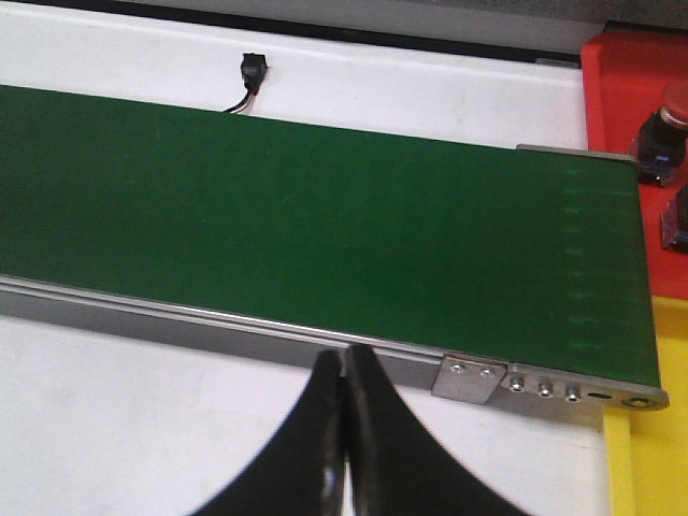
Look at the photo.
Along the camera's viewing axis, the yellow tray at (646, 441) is 31.8 cm out.
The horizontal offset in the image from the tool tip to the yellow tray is 18.0 cm right.
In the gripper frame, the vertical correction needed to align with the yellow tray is 15.0 cm down.
